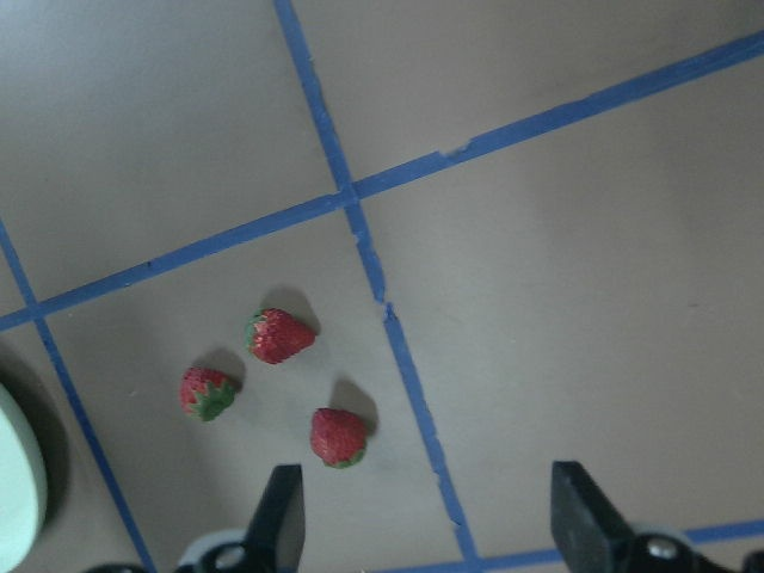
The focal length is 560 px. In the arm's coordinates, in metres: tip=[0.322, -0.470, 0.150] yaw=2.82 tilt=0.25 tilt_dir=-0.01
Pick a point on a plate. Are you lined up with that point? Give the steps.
Plate: pixel (22, 470)
Spot straight below the gripper: (475, 343)
Gap right in the picture ≈ -0.324 m
Gap up in the picture ≈ -0.111 m
Picture right, in the arm's axes = (cos(yaw), sin(yaw)) = (cos(2.82), sin(2.82)) = (-0.949, 0.316)
Picture up, in the arm's axes = (-sin(yaw), cos(yaw)) = (-0.316, -0.949)
Move = gap right · picture right + gap up · picture up = -0.324 · (-0.949, 0.316) + (-0.111) · (-0.316, -0.949) = (0.343, 0.003) m
Target = tip + move = (0.322, -0.470) + (0.343, 0.003) = (0.665, -0.467) m
Length of the move = √(0.343² + 0.003²) = 0.343 m
Lined up (within 0.02 m)? 0.343 ≥ 0.02, so no
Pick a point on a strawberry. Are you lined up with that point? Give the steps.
Strawberry: pixel (338, 435)
Spot straight below the gripper: (475, 343)
Gap right in the picture ≈ -0.074 m
Gap up in the picture ≈ -0.051 m
Picture right, in the arm's axes = (cos(yaw), sin(yaw)) = (cos(2.82), sin(2.82)) = (-0.949, 0.316)
Picture up, in the arm's axes = (-sin(yaw), cos(yaw)) = (-0.316, -0.949)
Move = gap right · picture right + gap up · picture up = -0.074 · (-0.949, 0.316) + (-0.051) · (-0.316, -0.949) = (0.086, 0.025) m
Target = tip + move = (0.322, -0.470) + (0.086, 0.025) = (0.408, -0.445) m
Length of the move = √(0.086² + 0.025²) = 0.090 m
Lined up (within 0.02 m)? 0.090 ≥ 0.02, so no
